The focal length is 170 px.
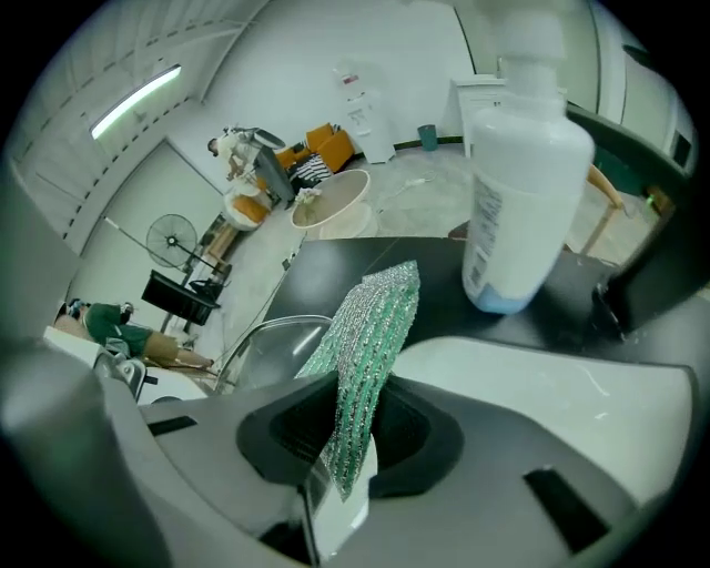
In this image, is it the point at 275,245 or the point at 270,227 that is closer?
the point at 275,245

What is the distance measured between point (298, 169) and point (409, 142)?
1.655 m

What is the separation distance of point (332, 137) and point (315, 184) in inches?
29.27

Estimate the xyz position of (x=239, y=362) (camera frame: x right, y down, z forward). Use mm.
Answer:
(-172, 106, 206)

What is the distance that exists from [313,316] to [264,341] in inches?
3.40

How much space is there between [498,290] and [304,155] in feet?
11.073

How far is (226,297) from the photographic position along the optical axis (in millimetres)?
2036

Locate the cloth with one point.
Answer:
(372,333)

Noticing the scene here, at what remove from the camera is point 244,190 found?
7.280ft

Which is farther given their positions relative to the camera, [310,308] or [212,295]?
[212,295]

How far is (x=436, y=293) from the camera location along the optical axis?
0.462 feet

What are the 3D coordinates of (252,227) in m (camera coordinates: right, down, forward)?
(-1.838, -1.111, 2.595)

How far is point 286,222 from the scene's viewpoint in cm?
219.6

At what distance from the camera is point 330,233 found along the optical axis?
120.7cm

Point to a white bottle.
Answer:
[521,189]

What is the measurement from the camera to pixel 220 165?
7.440ft

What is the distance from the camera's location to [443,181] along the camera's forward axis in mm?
1305

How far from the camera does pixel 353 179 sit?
1.052m

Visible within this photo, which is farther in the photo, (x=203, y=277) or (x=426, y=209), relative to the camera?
(x=203, y=277)
